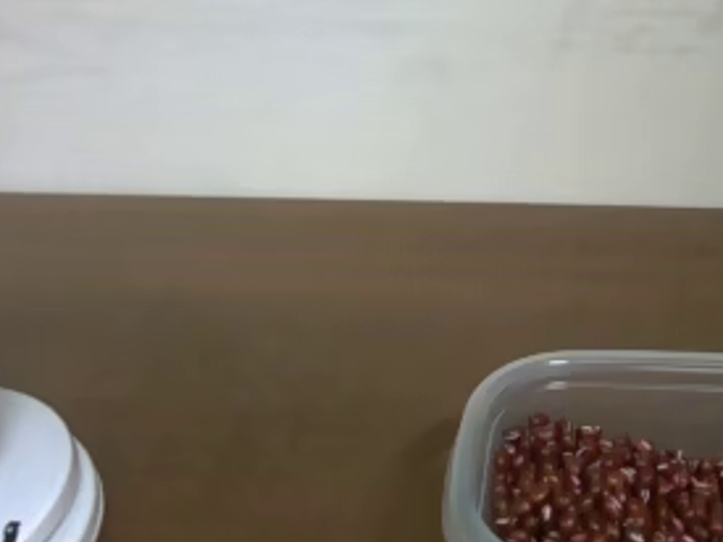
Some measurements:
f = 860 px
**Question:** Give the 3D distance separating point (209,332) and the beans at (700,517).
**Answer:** They're about 307 millimetres apart.

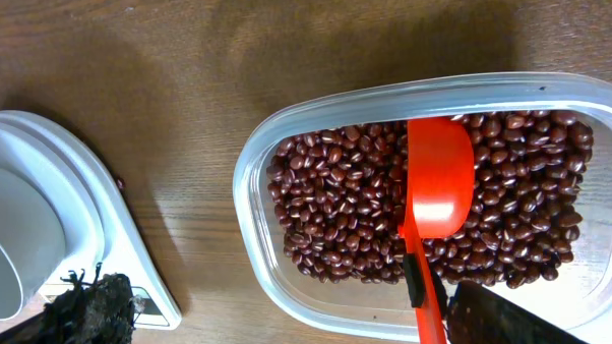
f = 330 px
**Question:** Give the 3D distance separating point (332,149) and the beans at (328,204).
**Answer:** They're about 29 millimetres apart.

